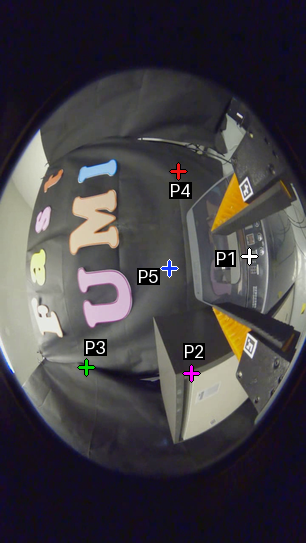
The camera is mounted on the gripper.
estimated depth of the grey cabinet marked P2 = 6 in
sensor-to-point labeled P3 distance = 21 in
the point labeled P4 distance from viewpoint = 27 in
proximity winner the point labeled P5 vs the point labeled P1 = the point labeled P1
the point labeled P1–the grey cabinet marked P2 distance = 10 in
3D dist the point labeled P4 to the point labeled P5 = 23 in
